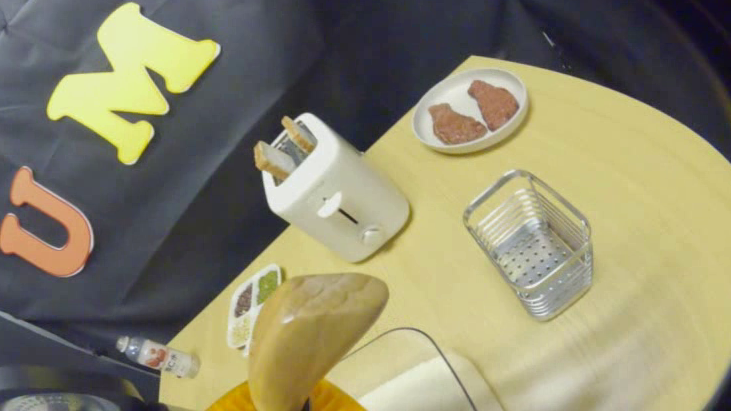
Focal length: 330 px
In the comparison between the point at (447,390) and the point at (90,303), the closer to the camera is the point at (447,390).
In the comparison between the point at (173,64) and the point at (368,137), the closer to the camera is the point at (173,64).
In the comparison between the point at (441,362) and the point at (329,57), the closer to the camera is the point at (441,362).
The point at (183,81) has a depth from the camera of 56 cm.
